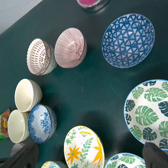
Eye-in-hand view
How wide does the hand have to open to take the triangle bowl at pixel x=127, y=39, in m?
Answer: 0.117 m.
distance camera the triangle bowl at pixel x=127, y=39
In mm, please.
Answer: 291 mm.
